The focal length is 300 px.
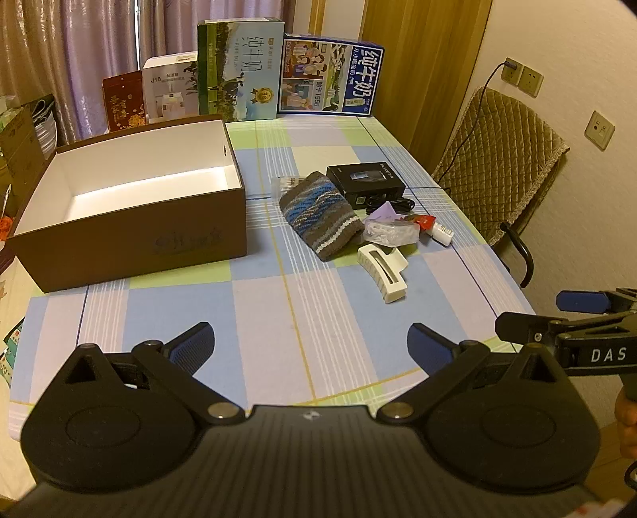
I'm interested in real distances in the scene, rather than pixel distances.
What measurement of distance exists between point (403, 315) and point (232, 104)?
0.62 meters

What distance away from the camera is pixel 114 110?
0.54 m

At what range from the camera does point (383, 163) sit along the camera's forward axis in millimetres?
545

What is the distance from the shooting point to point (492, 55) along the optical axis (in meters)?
0.74

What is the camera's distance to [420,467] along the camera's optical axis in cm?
4.1

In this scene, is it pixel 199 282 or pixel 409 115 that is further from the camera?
pixel 409 115

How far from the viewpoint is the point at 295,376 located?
302 mm

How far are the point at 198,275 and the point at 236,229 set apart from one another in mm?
83

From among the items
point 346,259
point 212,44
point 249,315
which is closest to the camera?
point 249,315

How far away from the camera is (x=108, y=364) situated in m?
0.07

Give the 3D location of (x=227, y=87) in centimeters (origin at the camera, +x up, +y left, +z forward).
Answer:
(39.9, 20.1, 61.8)

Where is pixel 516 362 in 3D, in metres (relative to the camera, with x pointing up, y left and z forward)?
(-0.034, -0.063, 0.071)

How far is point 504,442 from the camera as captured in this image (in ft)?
0.14

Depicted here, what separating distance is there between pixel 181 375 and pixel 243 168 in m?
0.53

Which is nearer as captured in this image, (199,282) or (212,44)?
(199,282)

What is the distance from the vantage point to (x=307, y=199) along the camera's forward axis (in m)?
0.45

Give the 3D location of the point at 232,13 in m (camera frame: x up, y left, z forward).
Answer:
(1.194, 0.393, 1.083)

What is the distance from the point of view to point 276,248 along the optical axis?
0.43m

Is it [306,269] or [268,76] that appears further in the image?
[268,76]

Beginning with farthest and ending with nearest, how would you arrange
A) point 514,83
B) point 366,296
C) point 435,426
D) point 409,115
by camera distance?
point 409,115
point 514,83
point 366,296
point 435,426

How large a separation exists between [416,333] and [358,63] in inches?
30.60

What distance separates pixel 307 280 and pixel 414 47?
0.85 m

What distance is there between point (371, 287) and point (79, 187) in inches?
22.36
